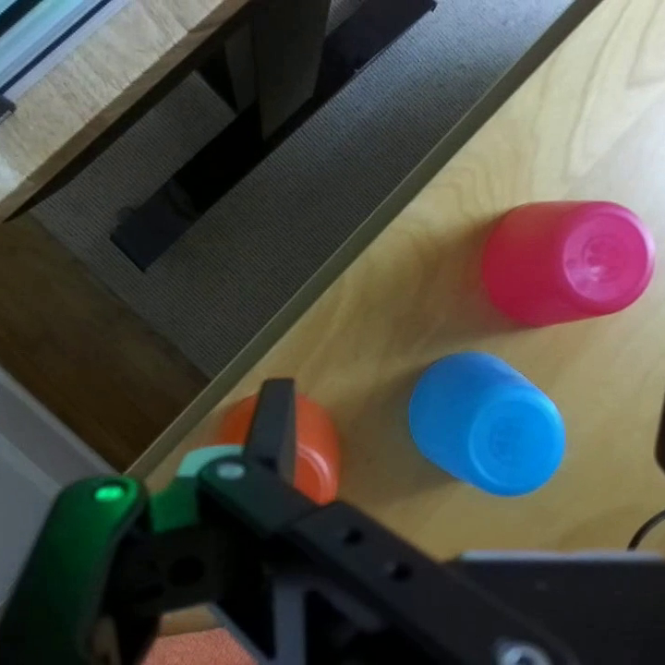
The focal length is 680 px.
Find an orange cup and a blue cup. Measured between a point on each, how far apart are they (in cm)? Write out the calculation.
Orange cup: pixel (316, 467), depth ≈ 33.7 cm
Blue cup: pixel (484, 418), depth ≈ 33.2 cm
Difference across the image ≈ 8.6 cm
Depth difference = 33.7 - 33.2 = 0.5 cm
Distance = √(difference across the image² + depth difference²) = √(8.6² + 0.5²) = 8.6 cm
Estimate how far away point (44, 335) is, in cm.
114.9
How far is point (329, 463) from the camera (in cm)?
35.1
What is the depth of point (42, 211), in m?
1.133
